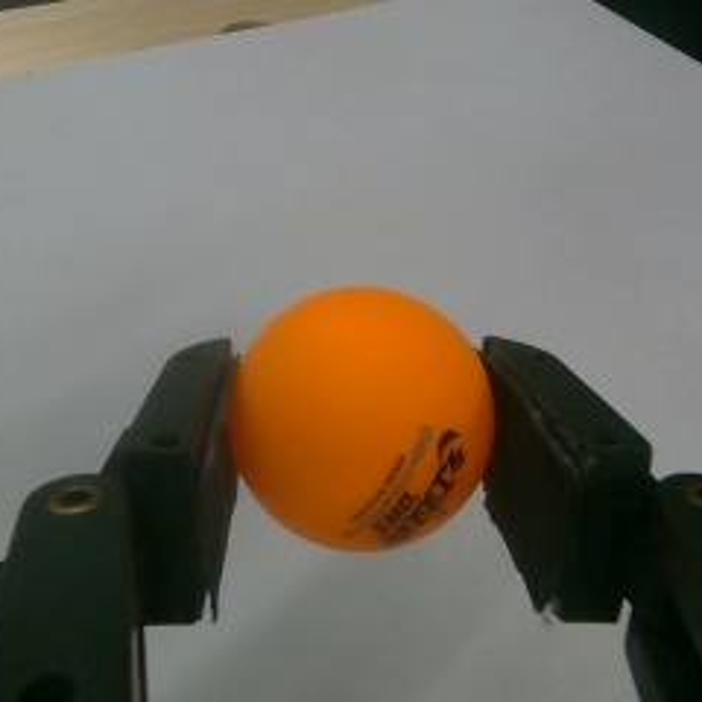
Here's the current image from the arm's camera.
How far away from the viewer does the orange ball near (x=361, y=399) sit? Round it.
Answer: 3 inches
